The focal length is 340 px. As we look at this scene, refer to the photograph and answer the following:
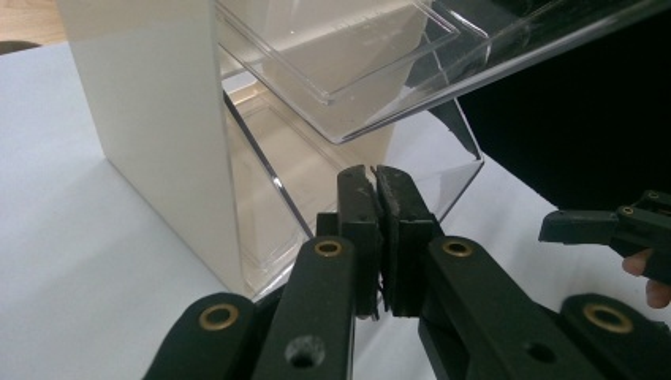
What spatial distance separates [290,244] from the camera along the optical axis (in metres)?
0.21

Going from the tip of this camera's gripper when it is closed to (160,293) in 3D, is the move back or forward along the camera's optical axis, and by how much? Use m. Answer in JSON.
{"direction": "forward", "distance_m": 0.065}

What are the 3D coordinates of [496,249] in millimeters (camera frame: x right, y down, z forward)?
(124, 46, 265)

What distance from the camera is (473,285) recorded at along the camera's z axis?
6.2 cm

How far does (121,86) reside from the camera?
0.14 metres

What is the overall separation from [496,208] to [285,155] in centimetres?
18.3

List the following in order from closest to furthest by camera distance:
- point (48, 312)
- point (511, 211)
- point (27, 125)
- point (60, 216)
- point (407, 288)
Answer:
1. point (407, 288)
2. point (48, 312)
3. point (60, 216)
4. point (27, 125)
5. point (511, 211)

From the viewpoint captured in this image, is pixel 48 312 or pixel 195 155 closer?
pixel 195 155

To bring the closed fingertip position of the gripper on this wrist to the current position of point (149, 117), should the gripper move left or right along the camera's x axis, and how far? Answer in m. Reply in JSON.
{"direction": "left", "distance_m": 0.084}

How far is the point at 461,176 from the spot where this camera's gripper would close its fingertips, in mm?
102

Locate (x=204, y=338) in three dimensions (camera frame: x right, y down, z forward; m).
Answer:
(-0.021, 0.023, 0.054)

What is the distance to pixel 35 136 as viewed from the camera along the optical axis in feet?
0.67

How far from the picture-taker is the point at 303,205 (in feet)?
0.76

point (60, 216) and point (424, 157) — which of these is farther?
point (424, 157)

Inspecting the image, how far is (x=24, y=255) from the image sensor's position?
168mm

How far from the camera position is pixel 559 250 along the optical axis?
0.934ft

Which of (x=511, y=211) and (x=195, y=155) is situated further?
(x=511, y=211)

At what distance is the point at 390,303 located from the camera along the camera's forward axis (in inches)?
3.44

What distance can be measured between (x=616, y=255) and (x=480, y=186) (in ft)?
0.45

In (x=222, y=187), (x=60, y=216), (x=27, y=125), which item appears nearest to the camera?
(x=222, y=187)

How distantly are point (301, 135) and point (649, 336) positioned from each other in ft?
0.78

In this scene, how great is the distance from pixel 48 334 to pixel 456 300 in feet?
0.60

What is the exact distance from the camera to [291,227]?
0.22 meters

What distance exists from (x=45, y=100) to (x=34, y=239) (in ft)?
0.34

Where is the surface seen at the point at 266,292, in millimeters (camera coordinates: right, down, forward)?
(-39, 57, 192)

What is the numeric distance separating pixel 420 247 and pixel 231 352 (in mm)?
47

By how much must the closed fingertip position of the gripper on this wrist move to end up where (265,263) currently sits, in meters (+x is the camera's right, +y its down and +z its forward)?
(-0.051, 0.041, 0.088)
